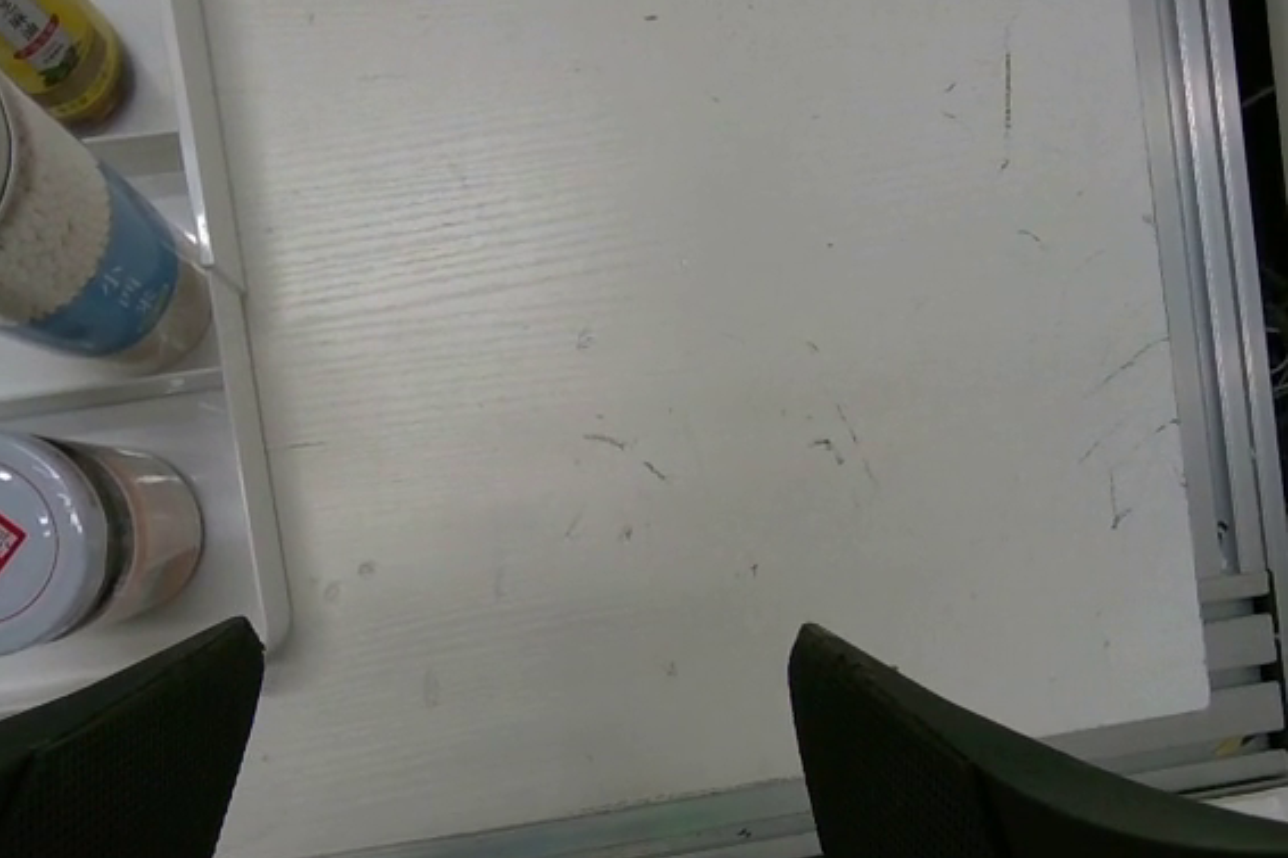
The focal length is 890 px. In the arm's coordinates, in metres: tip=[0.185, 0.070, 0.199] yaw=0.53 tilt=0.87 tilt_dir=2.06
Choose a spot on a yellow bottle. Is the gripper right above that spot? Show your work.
Yellow bottle: pixel (42, 33)
Going straight down, the gripper lands at: (523, 578)
Error right in the picture: about -0.145 m
Error up in the picture: about 0.167 m
Picture right, in the arm's axes = (cos(yaw), sin(yaw)) = (cos(0.53), sin(0.53)) = (0.863, 0.506)
Picture up, in the arm's axes = (-sin(yaw), cos(yaw)) = (-0.506, 0.863)
Move = error right * picture right + error up * picture up = -0.145 * (0.863, 0.506) + 0.167 * (-0.506, 0.863) = (-0.210, 0.071) m
New position = tip + move = (0.185, 0.070) + (-0.210, 0.071) = (-0.025, 0.141) m
Distance to move = sqrt((-0.210)^2 + 0.071^2) = 0.222 m
Lined up (within 0.02 m)? 0.222 >= 0.02, so no
